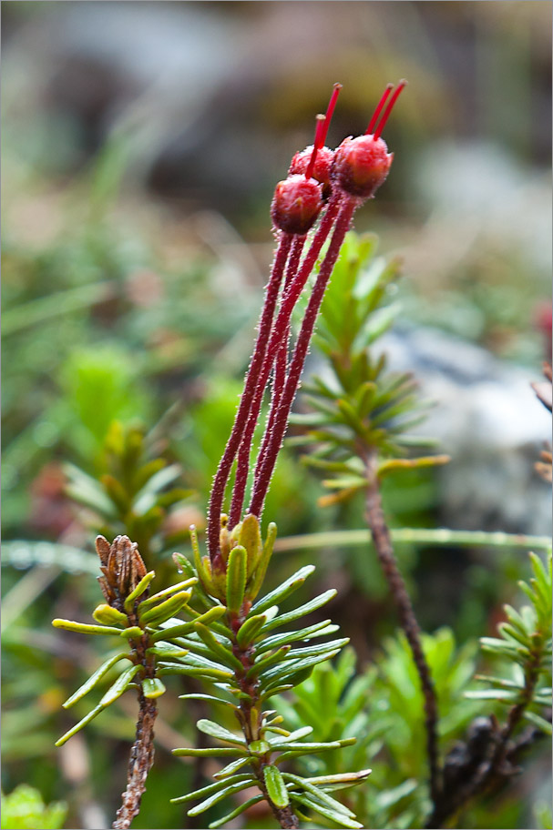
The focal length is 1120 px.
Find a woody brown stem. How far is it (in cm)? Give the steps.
Location: (404, 616)
Edge pixels: (363, 455), (437, 802)
Apparent span = √((437 − 363)² + (802 − 455)²) = 355 px
Real span ≈ 3.8 cm
Depth = focal length × real span ÷ apparent span = 1120 × 3.8 ÷ 355 = 12.0 cm
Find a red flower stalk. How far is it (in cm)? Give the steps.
Location: (273, 332)
Edge pixels: (215, 565), (390, 85)
Apparent span = √((390 − 215)² + (565 − 85)²) = 511 px
Real span ≈ 4.3 cm
Depth = focal length × real span ÷ apparent span = 1120 × 4.3 ÷ 511 = 9.4 cm
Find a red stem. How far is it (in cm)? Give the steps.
Location: (246, 395)
Edge pixels: (210, 556), (287, 234)
Apparent span = √((287 − 210)² + (556 − 234)²) = 331 px
Real span ≈ 2.8 cm
Depth = focal length × real span ÷ apparent span = 1120 × 2.8 ÷ 331 = 9.5 cm
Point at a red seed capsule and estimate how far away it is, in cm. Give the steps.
Location: (366, 153)
Edge pixels: (350, 195), (401, 80)
Apparent span = √((401 − 350)² + (195 − 80)²) = 126 px
Real span ≈ 1.0 cm
Depth = focal length × real span ÷ apparent span = 1120 × 1.0 ÷ 126 = 8.9 cm
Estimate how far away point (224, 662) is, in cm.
9.8
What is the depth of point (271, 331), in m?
0.094
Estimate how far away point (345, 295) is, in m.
0.140
